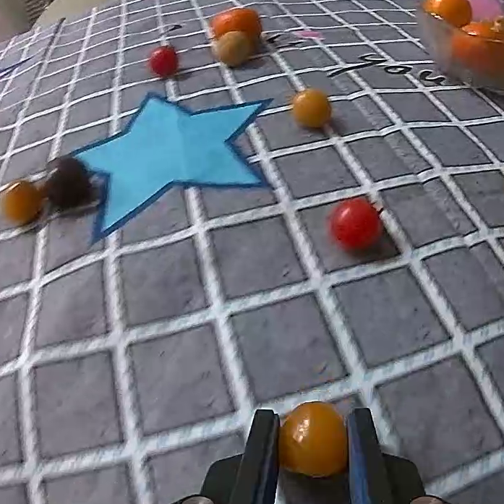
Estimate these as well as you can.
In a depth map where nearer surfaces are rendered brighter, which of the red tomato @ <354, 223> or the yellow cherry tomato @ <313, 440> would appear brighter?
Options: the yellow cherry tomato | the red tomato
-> the yellow cherry tomato
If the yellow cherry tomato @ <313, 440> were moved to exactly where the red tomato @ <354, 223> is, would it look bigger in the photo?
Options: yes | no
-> no
